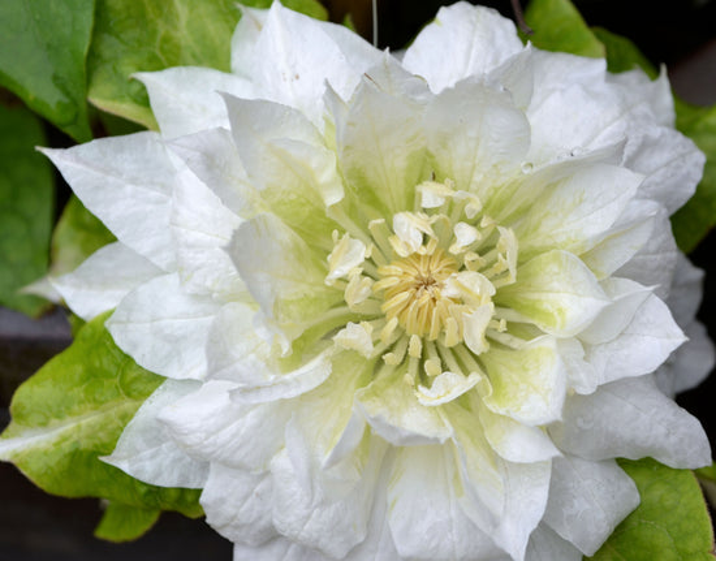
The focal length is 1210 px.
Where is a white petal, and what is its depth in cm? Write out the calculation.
Location: (382, 147)
Endpoints: (367, 78), (391, 214)
Size in the image = sqrt((391 - 367)^2 + (214 - 78)^2) = 138 px
True size ≈ 2.4 cm
Depth = focal length * true size / size in the image = 1210 * 2.4 / 138 = 21.0 cm
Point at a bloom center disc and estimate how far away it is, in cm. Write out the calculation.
Location: (418, 292)
Endpoints: (415, 333), (419, 254)
Size in the image = sqrt((419 - 415)^2 + (333 - 254)^2) = 79 px
True size ≈ 1.5 cm
Depth = focal length * true size / size in the image = 1210 * 1.5 / 79 = 23.0 cm
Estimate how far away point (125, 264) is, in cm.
23.1
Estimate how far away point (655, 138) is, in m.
0.23
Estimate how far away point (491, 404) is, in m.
0.21
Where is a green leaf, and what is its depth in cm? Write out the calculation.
Location: (77, 237)
Endpoints: (57, 275), (89, 211)
Size in the image = sqrt((89 - 57)^2 + (275 - 211)^2) = 72 px
True size ≈ 1.6 cm
Depth = focal length * true size / size in the image = 1210 * 1.6 / 72 = 26.9 cm
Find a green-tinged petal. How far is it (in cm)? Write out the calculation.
Location: (287, 164)
Endpoints: (245, 99), (330, 236)
Size in the image = sqrt((330 - 245)^2 + (236 - 99)^2) = 161 px
True size ≈ 2.8 cm
Depth = focal length * true size / size in the image = 1210 * 2.8 / 161 = 21.0 cm
